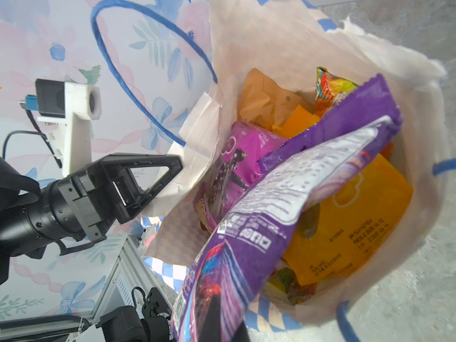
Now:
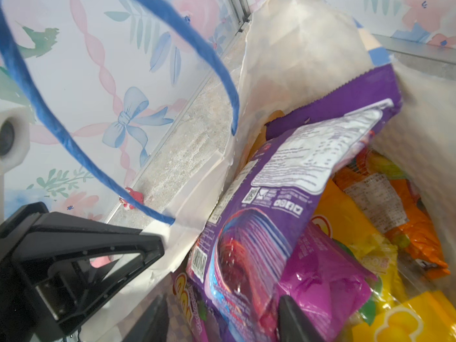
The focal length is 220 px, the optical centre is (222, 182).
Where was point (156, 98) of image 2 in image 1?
[177, 103]
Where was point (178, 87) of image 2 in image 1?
[193, 90]
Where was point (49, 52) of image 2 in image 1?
[96, 83]
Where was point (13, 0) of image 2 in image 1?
[71, 52]
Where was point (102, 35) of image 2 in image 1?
[129, 62]
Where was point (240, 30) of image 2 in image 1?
hidden
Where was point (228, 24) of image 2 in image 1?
hidden
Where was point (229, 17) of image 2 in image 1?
hidden
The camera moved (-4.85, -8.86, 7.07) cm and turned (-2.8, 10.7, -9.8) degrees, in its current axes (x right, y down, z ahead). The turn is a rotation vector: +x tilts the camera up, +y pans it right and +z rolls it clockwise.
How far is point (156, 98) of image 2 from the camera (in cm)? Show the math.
Match in image 1: (177, 103)
Lens distortion: small, but non-square pixels can throw off triangulation
Depth by eye ≈ 54.5 cm
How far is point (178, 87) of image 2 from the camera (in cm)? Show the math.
Match in image 1: (193, 90)
Lens distortion: small, but non-square pixels can throw off triangulation
Depth by eye ≈ 57.3 cm
